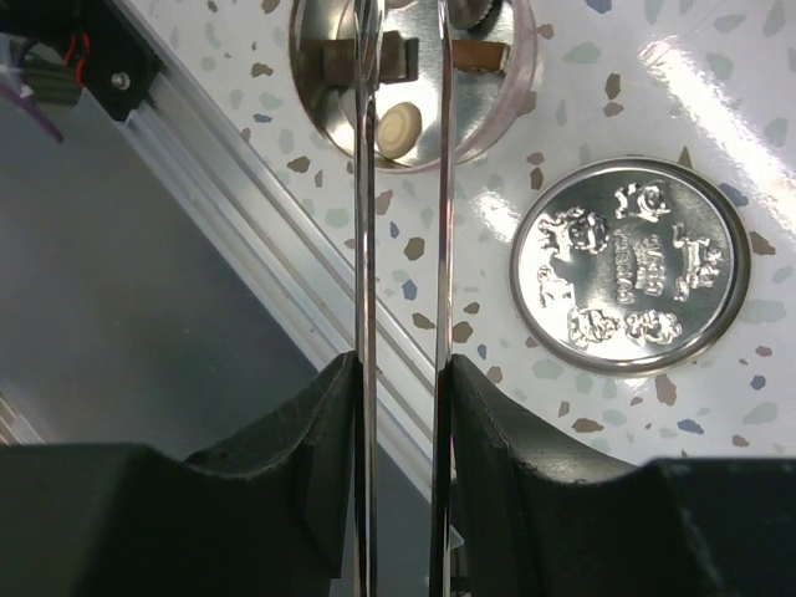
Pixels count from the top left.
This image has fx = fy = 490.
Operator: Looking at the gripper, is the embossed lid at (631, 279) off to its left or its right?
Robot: right
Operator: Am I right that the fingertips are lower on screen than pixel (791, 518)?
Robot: no
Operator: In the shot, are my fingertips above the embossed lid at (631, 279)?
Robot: no
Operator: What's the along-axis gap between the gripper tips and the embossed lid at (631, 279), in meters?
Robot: approximately 0.128 m
